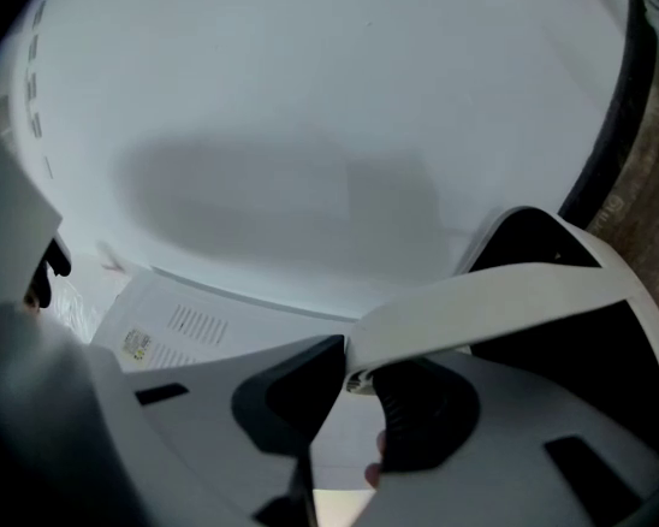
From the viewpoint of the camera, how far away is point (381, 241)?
0.207 meters

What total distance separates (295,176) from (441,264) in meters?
0.210

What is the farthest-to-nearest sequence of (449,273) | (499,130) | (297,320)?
1. (297,320)
2. (449,273)
3. (499,130)

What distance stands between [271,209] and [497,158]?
0.812 ft

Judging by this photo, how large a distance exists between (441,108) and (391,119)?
44 millimetres

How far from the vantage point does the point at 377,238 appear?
8.11 inches

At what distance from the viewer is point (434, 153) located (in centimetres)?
12.7

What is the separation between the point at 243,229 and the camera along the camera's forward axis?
0.752 ft

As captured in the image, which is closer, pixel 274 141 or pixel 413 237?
pixel 274 141

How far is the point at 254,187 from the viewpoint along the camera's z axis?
18.4 cm

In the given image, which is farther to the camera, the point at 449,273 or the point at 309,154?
the point at 449,273

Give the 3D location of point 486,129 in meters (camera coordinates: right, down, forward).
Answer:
(0.137, -0.119, 0.100)

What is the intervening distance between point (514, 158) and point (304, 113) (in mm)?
206

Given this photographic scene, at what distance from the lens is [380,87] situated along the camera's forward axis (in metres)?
0.100

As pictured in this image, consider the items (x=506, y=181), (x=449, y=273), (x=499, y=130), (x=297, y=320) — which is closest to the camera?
(x=499, y=130)

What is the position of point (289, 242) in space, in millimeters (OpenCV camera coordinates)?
(-52, -27, 233)

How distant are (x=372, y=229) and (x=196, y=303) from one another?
357 mm

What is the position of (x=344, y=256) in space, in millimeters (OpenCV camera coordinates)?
(19, -8, 235)

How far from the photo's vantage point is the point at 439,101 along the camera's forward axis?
0.314 ft

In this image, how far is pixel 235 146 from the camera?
15.3 centimetres

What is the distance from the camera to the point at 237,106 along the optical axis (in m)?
0.125

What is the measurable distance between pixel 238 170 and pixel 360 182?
129 mm
